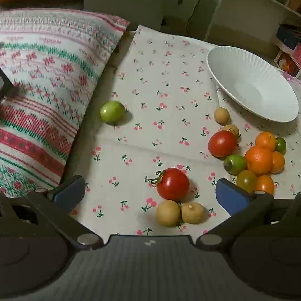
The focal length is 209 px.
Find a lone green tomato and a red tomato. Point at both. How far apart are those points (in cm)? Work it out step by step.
Lone green tomato: at (113, 112), depth ≈ 27.9 cm
Red tomato: at (223, 143), depth ≈ 26.6 cm
Offset in the image plane ≈ 15.3 cm
Depth offset = 27.9 − 26.6 = 1.3 cm
Total distance = √(offset in the image plane² + depth offset²) = √(15.3² + 1.3²) = 15.4 cm
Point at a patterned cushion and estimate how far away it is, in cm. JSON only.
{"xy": [3, 113], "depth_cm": 17.8}
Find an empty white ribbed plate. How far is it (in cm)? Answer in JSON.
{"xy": [254, 85], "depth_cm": 40.8}
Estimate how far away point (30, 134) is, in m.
0.183
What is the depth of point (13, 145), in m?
0.167
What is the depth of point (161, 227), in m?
0.215
